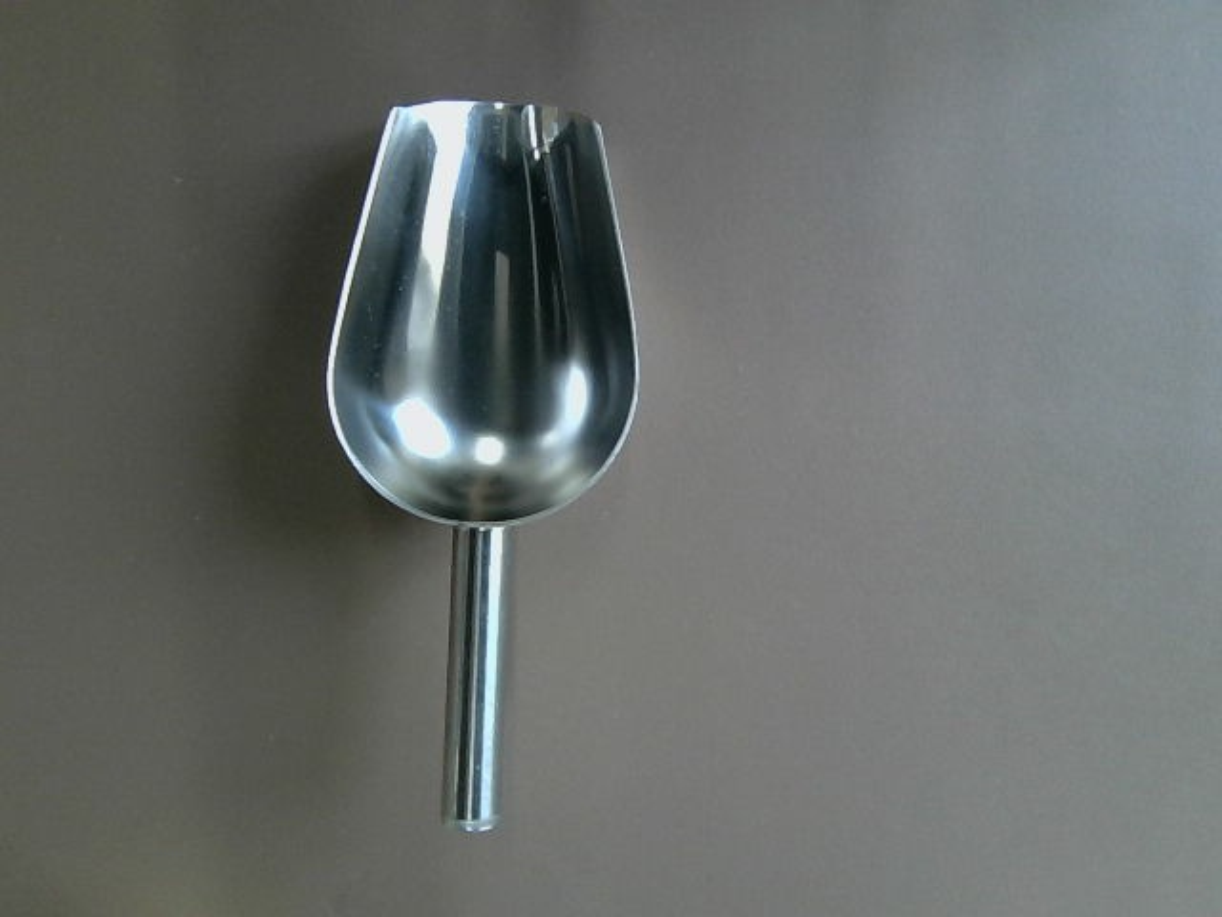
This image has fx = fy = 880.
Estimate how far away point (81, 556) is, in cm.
31.5
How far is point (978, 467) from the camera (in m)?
0.328
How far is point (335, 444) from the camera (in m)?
0.316
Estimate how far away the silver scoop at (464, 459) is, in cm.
27.1
